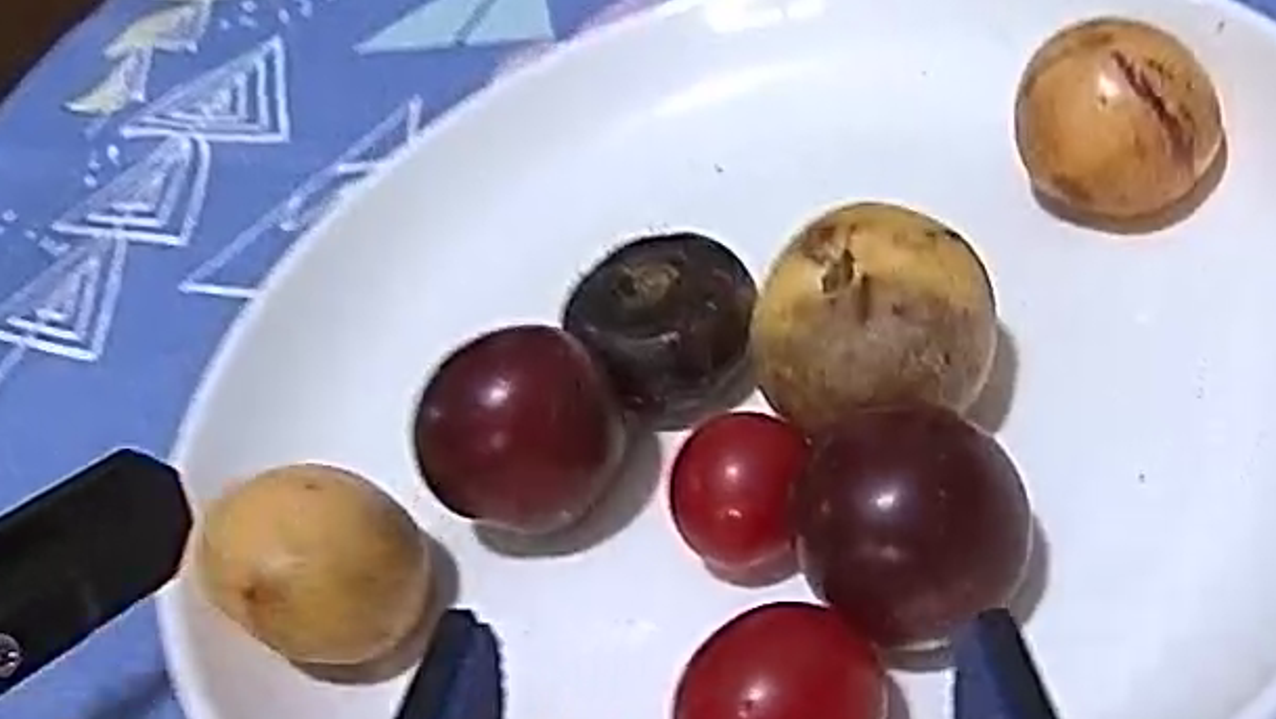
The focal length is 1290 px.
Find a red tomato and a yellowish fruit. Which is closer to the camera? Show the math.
Red tomato: pixel (788, 690), depth: about 18.2 cm
Yellowish fruit: pixel (870, 302), depth: about 22.1 cm
Comparison: 18.2 < 22.1
Closer to the camera: red tomato
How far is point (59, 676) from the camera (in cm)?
27.6
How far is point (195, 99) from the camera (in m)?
0.481
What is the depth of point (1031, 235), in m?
0.275
